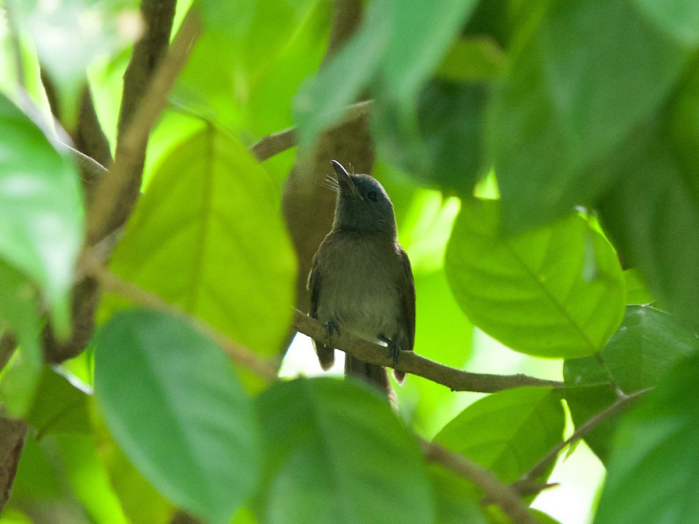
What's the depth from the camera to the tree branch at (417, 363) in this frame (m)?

0.72 m

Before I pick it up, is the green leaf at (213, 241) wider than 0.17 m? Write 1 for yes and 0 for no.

0

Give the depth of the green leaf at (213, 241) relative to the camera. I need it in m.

0.53 m

